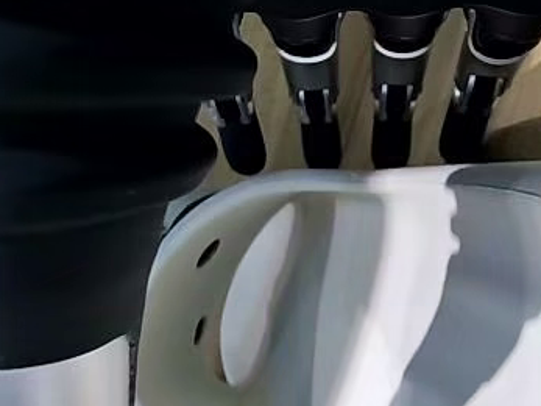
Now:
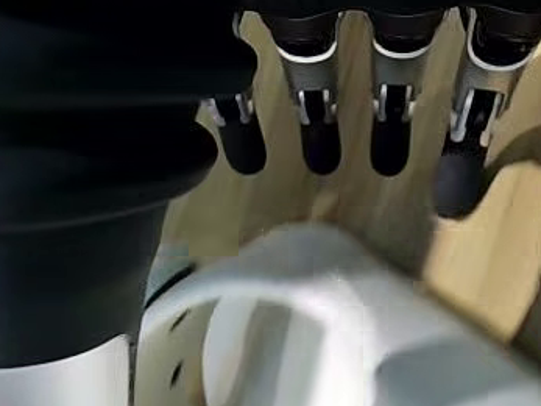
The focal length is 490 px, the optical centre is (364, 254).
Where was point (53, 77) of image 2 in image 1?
on the gripper
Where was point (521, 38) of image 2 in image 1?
on the gripper
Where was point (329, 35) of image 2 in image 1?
on the gripper
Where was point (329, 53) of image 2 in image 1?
on the gripper
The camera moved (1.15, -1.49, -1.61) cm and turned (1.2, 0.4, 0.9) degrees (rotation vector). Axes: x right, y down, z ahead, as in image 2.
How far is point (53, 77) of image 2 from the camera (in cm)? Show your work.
Match in image 1: it moves with the camera, so can't triangulate
Estimated depth ≈ 4.9 cm
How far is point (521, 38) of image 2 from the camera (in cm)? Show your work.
Match in image 1: it moves with the camera, so can't triangulate
Estimated depth ≈ 10.9 cm
